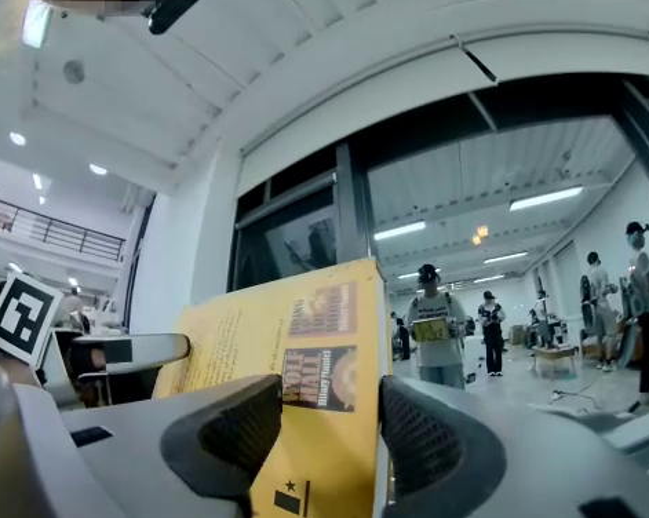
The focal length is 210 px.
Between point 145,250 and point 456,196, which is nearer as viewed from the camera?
point 145,250

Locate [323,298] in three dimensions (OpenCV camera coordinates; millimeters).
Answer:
(-1, 22, 117)

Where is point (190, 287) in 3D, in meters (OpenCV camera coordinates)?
(-0.806, 0.159, 1.129)

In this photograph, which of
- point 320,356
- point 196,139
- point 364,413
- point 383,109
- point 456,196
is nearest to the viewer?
point 364,413

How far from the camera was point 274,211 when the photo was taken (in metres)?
1.29

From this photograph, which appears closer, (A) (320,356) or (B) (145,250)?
(A) (320,356)

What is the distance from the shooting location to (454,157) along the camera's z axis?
2120 millimetres

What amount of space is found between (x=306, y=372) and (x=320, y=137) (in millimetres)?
1307

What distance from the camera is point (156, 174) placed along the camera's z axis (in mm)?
1985

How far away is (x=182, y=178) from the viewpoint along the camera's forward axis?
2.00 m

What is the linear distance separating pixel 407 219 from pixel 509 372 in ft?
11.82

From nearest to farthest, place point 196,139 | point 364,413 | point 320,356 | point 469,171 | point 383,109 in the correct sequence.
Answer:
point 364,413, point 320,356, point 383,109, point 196,139, point 469,171

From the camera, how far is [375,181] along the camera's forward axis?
8.557 feet

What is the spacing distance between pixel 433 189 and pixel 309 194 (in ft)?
7.72

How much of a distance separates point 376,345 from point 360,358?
0.01 m

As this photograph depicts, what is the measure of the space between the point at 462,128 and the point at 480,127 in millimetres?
107

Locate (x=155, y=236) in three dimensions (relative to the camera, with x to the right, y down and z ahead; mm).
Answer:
(-2085, -313, 2180)

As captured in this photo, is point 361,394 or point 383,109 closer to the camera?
point 361,394

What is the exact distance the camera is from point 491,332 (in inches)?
130.74

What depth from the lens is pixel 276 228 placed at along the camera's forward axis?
1.31m

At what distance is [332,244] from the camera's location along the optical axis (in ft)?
3.35

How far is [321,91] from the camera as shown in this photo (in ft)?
4.02

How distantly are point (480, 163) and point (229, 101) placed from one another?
2.82m
